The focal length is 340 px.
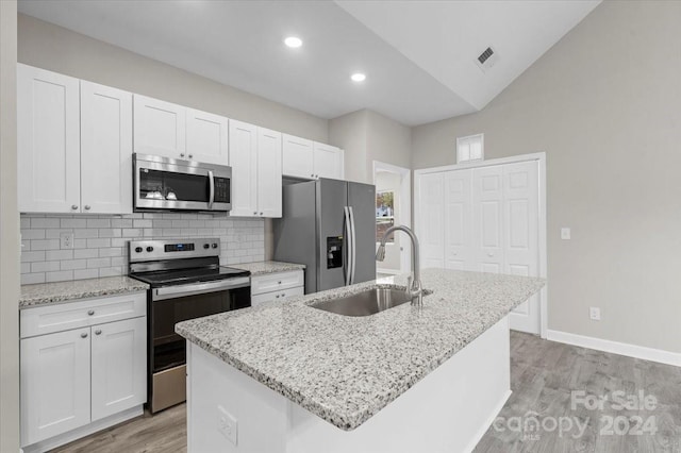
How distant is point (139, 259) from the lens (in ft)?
8.77

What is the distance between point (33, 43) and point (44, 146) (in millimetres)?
845

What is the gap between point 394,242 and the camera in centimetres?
697

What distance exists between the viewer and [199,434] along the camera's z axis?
1.22 metres

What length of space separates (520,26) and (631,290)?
9.20 ft

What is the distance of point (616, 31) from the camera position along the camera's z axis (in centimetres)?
340

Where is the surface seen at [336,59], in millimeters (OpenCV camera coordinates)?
(-32, -1445, 2914)

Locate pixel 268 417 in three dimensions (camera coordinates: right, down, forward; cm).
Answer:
(-19, 51, 90)

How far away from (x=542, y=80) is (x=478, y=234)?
189cm

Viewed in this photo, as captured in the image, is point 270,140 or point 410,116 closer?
point 270,140

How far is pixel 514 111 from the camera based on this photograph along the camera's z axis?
400 centimetres

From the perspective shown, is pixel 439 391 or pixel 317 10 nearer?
pixel 439 391

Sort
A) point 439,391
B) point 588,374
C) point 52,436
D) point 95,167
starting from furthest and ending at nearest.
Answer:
point 588,374 → point 95,167 → point 52,436 → point 439,391

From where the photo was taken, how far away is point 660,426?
7.13 ft

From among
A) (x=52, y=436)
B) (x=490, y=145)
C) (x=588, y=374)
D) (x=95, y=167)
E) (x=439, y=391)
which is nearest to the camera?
(x=439, y=391)

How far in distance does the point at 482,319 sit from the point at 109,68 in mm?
3141

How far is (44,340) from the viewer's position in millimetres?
1871

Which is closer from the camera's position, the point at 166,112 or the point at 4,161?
the point at 4,161

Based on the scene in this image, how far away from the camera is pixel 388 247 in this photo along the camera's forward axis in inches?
278

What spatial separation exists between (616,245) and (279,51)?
146 inches

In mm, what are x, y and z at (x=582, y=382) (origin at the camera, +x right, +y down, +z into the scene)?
(1986, 1279, 2773)

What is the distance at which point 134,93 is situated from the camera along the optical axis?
2.73m

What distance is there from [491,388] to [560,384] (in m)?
1.07
